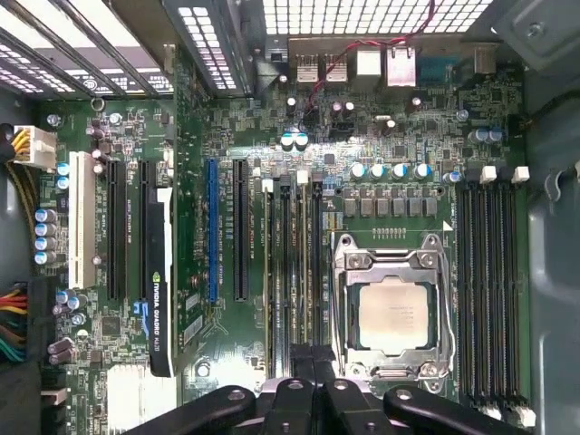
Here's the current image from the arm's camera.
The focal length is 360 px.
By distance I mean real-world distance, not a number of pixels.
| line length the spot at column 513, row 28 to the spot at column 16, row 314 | 313 millimeters |
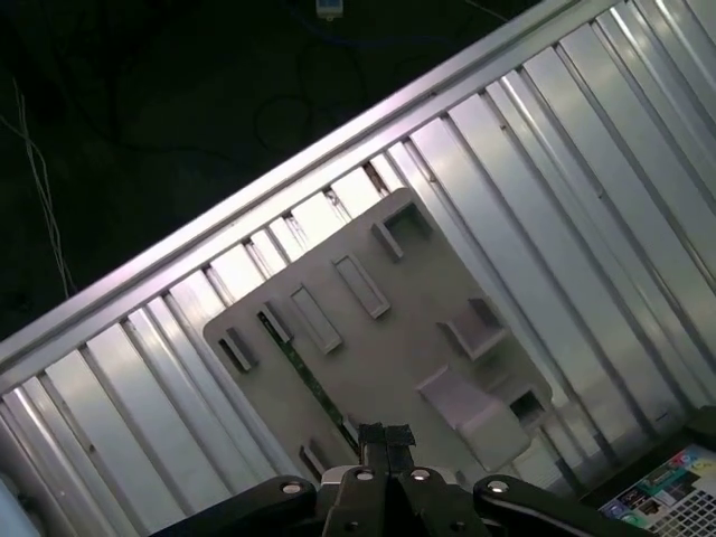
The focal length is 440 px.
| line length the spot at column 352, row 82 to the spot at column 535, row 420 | 1113 millimeters |
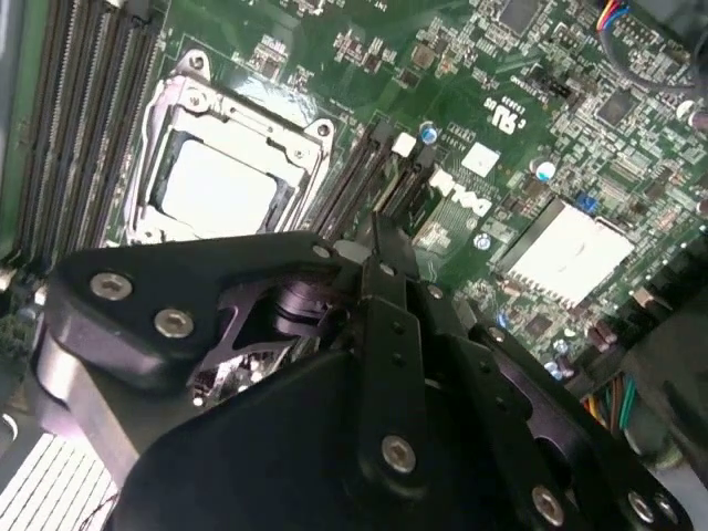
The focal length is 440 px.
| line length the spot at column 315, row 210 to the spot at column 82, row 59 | 110 millimeters |
